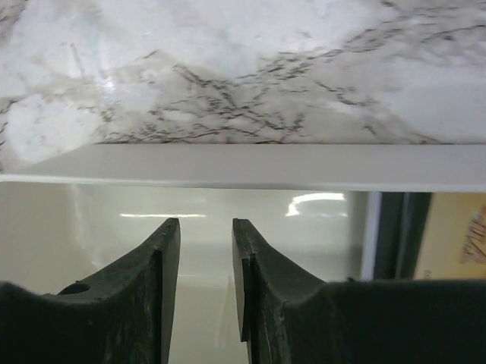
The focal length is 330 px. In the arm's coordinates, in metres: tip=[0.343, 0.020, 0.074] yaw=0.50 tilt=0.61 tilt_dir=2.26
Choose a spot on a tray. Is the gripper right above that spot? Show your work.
Tray: pixel (277, 167)
Going straight down, the gripper lands at: (221, 188)
Gap right in the image ≈ 0.031 m
Gap up in the image ≈ 0.025 m
Image right, in the arm's axes = (cos(yaw), sin(yaw)) = (cos(0.50), sin(0.50)) = (0.878, 0.479)
Image up, in the arm's axes = (-sin(yaw), cos(yaw)) = (-0.479, 0.878)
Move = gap right × image right + gap up × image up = 0.031 × (0.878, 0.479) + 0.025 × (-0.479, 0.878) = (0.015, 0.037) m
New position = tip + move = (0.343, 0.020) + (0.015, 0.037) = (0.358, 0.057) m
Distance to move = √(0.015² + 0.037²) = 0.040 m
Lined up (within 0.02 m)? 0.040 ≥ 0.02, so no
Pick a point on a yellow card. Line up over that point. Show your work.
Yellow card: pixel (474, 239)
Going straight down, the gripper lands at: (221, 188)
Gap right in the image ≈ 0.133 m
Gap up in the image ≈ -0.013 m
Image right, in the arm's axes = (cos(yaw), sin(yaw)) = (cos(0.50), sin(0.50)) = (0.878, 0.479)
Image up, in the arm's axes = (-sin(yaw), cos(yaw)) = (-0.479, 0.878)
Move = gap right × image right + gap up × image up = 0.133 × (0.878, 0.479) + (-0.013) × (-0.479, 0.878) = (0.123, 0.052) m
New position = tip + move = (0.343, 0.020) + (0.123, 0.052) = (0.466, 0.072) m
Distance to move = √(0.123² + 0.052²) = 0.134 m
Lined up before the move (within 0.02 m)? 0.134 ≥ 0.02, so no
